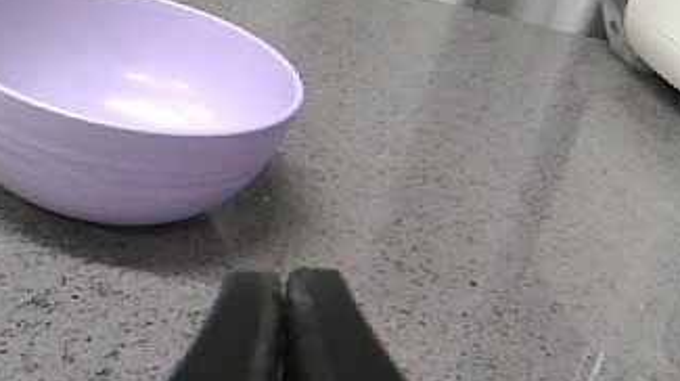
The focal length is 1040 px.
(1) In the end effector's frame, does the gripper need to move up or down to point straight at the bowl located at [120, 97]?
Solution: The gripper should go down.
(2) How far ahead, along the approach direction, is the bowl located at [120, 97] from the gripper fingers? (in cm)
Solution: Roughly 31 centimeters.
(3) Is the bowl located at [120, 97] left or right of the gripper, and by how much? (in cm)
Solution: Just about 7 centimeters to the left.
